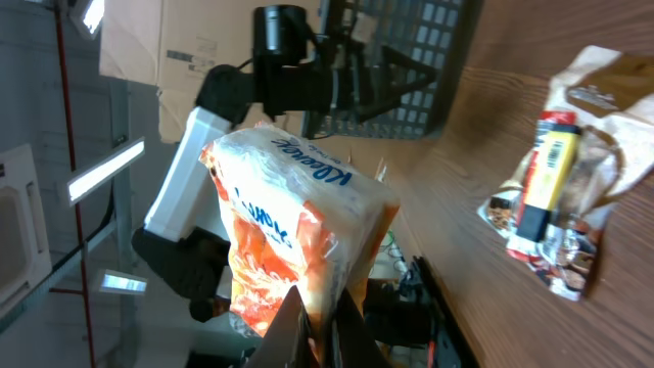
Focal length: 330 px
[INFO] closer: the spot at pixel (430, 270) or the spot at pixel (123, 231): spot at pixel (430, 270)
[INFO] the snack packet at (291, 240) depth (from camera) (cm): 8.7
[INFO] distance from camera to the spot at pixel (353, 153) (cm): 100.2
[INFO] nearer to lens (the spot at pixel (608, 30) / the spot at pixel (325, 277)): spot at pixel (325, 277)
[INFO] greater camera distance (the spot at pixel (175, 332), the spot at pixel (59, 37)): spot at pixel (175, 332)
